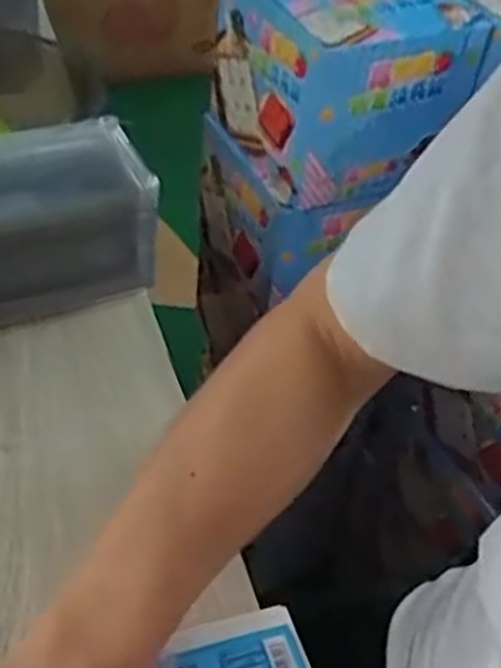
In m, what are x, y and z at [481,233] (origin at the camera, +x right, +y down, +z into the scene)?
(0.084, -0.036, 0.308)

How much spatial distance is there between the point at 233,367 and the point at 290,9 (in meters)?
0.361

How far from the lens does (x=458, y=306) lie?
329mm

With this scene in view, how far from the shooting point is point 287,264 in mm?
705

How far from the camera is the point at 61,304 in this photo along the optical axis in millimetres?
538

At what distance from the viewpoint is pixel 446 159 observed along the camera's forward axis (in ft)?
1.037

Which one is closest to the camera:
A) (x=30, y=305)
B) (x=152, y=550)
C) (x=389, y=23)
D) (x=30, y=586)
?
(x=152, y=550)

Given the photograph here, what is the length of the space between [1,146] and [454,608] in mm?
391

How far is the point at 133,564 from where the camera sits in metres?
0.338

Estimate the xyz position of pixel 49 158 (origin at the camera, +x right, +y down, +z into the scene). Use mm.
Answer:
(-138, -119, 551)

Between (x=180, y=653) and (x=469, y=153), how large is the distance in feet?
0.821

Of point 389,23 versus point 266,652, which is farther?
point 389,23

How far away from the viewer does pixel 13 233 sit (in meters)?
0.493

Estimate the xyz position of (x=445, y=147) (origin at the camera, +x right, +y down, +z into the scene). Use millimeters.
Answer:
(73, -70, 322)

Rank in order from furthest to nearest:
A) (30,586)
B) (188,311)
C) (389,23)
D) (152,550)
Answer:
(188,311) → (389,23) → (30,586) → (152,550)

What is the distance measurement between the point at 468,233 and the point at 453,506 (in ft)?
1.901

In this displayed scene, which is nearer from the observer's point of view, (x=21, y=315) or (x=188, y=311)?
(x=21, y=315)

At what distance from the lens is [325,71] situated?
0.609m

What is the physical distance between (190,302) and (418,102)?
1.782 ft

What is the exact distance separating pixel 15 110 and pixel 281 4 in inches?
13.80

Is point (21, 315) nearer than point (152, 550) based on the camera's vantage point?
No

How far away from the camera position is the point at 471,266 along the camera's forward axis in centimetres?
31.7

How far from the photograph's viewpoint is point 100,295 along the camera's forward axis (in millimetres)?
548
